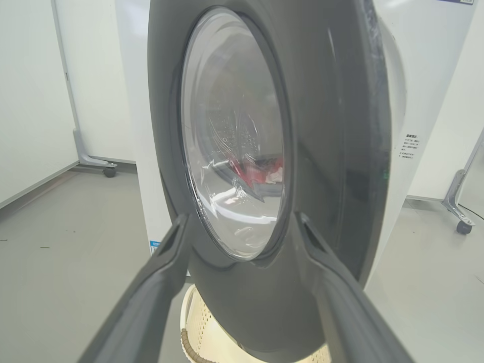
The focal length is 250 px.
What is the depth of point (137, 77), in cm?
43.8
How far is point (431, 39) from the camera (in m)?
0.354
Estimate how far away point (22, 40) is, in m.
0.790
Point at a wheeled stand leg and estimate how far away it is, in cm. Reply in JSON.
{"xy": [465, 226], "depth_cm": 93.0}
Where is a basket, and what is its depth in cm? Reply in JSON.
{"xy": [209, 346], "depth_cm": 49.2}
